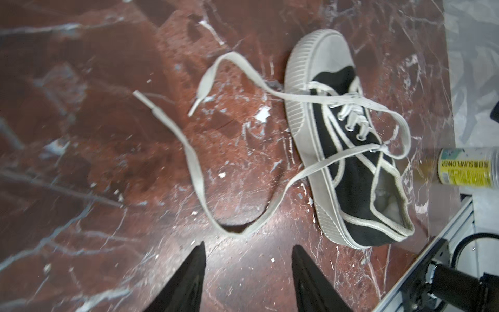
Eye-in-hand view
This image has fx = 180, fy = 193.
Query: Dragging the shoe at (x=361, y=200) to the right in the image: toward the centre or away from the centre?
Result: away from the centre
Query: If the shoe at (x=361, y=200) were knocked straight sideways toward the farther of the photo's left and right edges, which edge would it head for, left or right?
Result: left
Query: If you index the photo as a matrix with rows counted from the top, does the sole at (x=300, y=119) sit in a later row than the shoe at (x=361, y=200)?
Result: no
